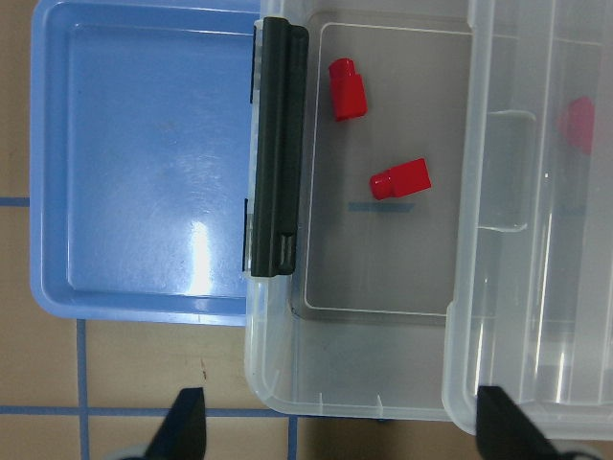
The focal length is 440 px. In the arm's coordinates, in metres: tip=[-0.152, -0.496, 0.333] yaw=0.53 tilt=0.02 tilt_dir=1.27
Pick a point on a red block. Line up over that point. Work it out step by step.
Red block: pixel (405, 179)
Going straight down, the gripper lands at: (315, 257)
Gap right in the image: about 0.092 m
Gap up in the image: about 0.083 m
Image right, in the arm's axes = (cos(yaw), sin(yaw)) = (cos(0.53), sin(0.53)) = (0.863, 0.506)
Image up, in the arm's axes = (-sin(yaw), cos(yaw)) = (-0.506, 0.863)
Move = gap right * image right + gap up * image up = 0.092 * (0.863, 0.506) + 0.083 * (-0.506, 0.863) = (0.037, 0.118) m
Target = tip + move = (-0.152, -0.496) + (0.037, 0.118) = (-0.115, -0.378) m
Length of the move = sqrt(0.037^2 + 0.118^2) = 0.124 m
Lined up to begin with (within 0.02 m)? 0.124 >= 0.02, so no
